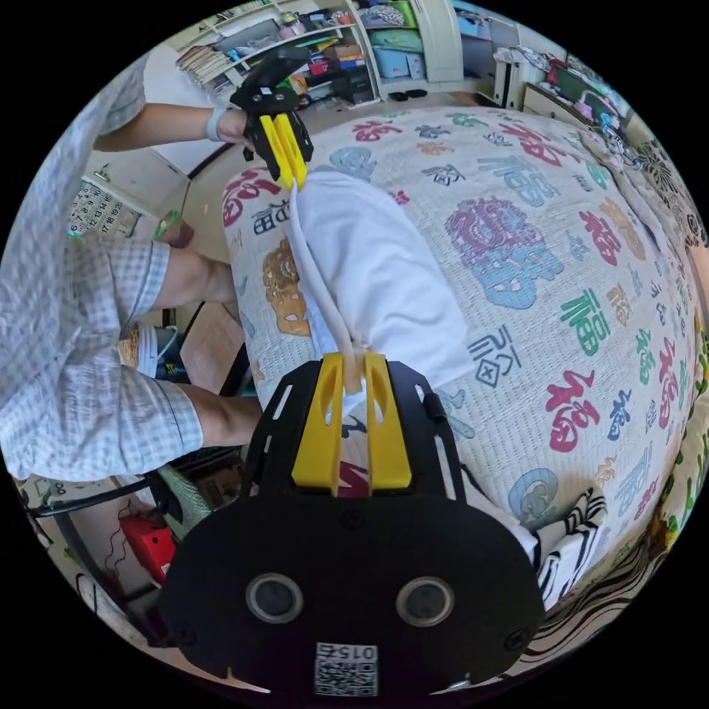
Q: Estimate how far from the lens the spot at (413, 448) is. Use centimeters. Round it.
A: It's about 7 centimeters away.
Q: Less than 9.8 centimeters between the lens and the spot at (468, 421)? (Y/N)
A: N.
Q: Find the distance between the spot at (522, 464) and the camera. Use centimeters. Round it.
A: Somewhere near 21 centimeters.
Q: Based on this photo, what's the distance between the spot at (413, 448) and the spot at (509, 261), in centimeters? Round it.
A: Roughly 32 centimeters.
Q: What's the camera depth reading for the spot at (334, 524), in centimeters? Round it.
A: Roughly 4 centimeters.
